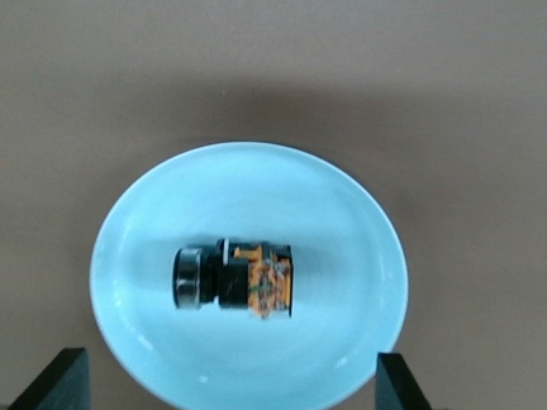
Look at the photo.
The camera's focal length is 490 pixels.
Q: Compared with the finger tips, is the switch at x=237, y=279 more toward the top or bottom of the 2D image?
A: Top
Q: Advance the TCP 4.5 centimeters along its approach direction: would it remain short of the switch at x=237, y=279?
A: Yes
